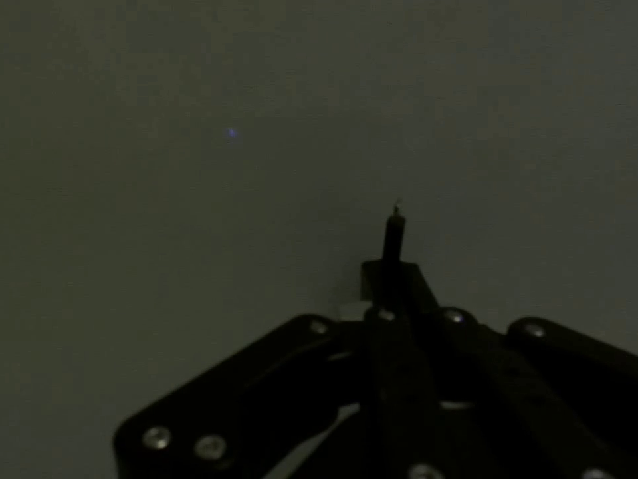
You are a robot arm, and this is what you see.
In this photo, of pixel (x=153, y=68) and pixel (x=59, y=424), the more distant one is pixel (x=59, y=424).
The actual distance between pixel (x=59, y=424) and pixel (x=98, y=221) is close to 8 centimetres.
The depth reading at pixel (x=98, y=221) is 17 centimetres.
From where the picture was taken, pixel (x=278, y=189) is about 17 centimetres away.
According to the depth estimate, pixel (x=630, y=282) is 19 centimetres from the camera.
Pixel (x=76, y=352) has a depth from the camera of 18 centimetres.
